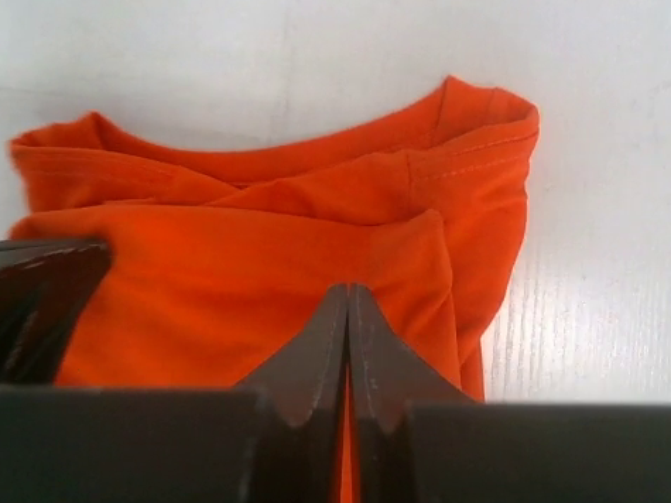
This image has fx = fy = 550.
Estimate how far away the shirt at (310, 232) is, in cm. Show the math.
Physical size ≈ 23.2 cm
Opposite edges: (16, 223), (523, 240)
Size in the image = √((523 - 16)² + (240 - 223)²) = 507 px
Depth = focal length × physical size / size in the image = 550 × 23.2 / 507 = 25.2 cm
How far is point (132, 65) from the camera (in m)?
0.298
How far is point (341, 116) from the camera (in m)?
0.291
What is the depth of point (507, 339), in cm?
27.7
